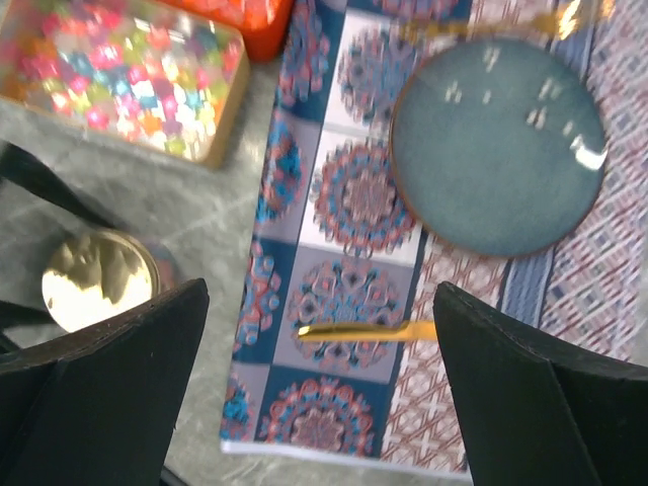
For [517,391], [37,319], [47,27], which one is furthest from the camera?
[47,27]

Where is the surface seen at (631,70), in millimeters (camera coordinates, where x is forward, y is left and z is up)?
(405, -308, 175)

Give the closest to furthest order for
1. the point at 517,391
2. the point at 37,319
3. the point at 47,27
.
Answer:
the point at 517,391
the point at 37,319
the point at 47,27

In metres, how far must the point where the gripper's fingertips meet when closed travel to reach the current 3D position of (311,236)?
0.23

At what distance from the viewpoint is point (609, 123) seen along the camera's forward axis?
0.40 m

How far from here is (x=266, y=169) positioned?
364 millimetres

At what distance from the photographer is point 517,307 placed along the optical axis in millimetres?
396

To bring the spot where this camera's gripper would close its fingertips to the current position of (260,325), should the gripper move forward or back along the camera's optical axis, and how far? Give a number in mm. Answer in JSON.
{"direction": "forward", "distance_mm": 220}

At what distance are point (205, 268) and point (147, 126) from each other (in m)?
0.14

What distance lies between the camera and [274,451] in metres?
0.38

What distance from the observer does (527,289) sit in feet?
1.30

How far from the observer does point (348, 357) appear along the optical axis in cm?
38.2

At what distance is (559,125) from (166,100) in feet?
1.23

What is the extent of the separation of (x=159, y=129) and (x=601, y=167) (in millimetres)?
419

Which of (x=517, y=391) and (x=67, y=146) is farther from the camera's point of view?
(x=67, y=146)

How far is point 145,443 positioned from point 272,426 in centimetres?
29.8

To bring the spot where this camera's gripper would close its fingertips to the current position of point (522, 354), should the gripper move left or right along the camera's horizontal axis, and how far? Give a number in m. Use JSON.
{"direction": "right", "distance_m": 0.044}

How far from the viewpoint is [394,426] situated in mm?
386

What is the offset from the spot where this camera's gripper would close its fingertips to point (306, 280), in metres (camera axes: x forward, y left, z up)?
(0.232, 0.019, -0.020)

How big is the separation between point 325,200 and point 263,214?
0.06 meters

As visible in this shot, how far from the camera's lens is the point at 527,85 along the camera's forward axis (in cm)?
38.5

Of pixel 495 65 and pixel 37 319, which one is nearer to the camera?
pixel 37 319

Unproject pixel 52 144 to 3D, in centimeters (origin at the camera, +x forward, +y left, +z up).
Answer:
(36.6, 26.1, 9.0)

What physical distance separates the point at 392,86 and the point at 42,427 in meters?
0.38

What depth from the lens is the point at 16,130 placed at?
36.5 cm

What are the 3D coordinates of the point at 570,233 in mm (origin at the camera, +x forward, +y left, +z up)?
(374, -225, 7)
